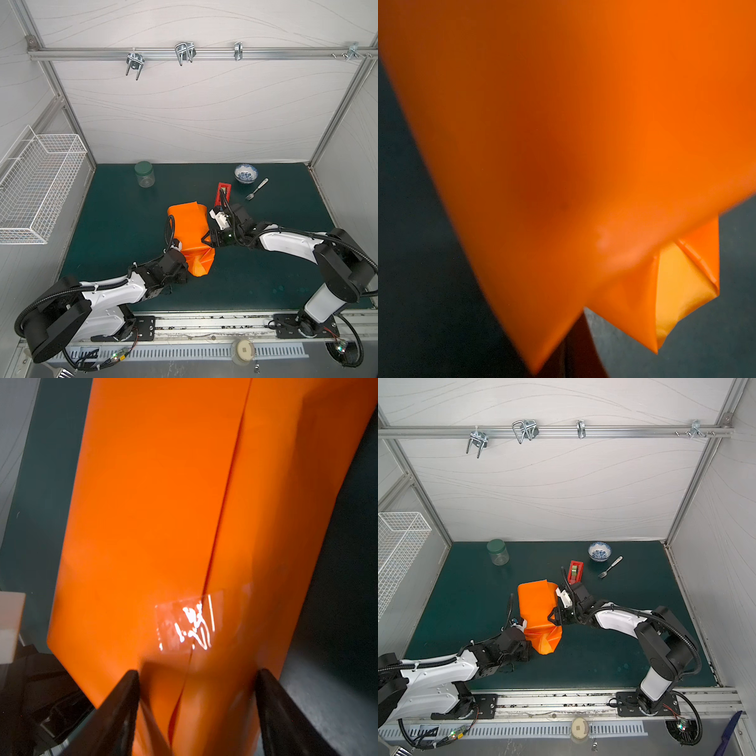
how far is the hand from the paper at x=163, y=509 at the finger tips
about 2.8 inches

